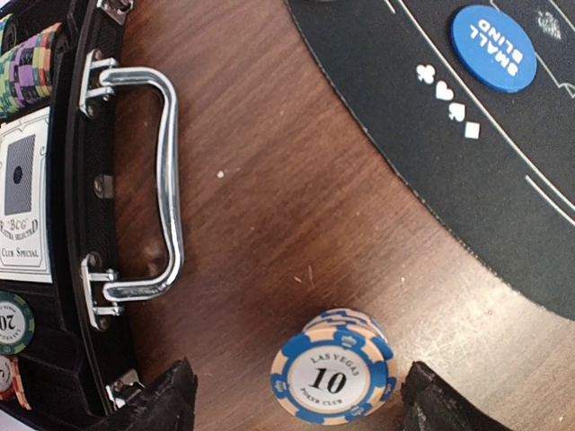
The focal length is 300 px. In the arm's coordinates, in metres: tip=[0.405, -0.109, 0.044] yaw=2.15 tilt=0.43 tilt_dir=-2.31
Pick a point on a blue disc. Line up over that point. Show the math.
Blue disc: pixel (496, 49)
Where the gripper would land: (299, 380)
Gap right in the picture ≈ 0.091 m
Gap up in the picture ≈ 0.136 m
Picture right, in the arm's axes = (cos(yaw), sin(yaw)) = (cos(2.15), sin(2.15)) = (-0.547, 0.837)
Picture up, in the arm's axes = (-sin(yaw), cos(yaw)) = (-0.837, -0.547)
Move = gap right × picture right + gap up × picture up = 0.091 × (-0.547, 0.837) + 0.136 × (-0.837, -0.547) = (-0.164, 0.002) m
Goal = tip + move = (0.405, -0.109) + (-0.164, 0.002) = (0.241, -0.107) m
Distance to move = √((-0.164)² + 0.002²) = 0.164 m
Lined up before moving (within 0.02 m)? 0.164 ≥ 0.02, so no
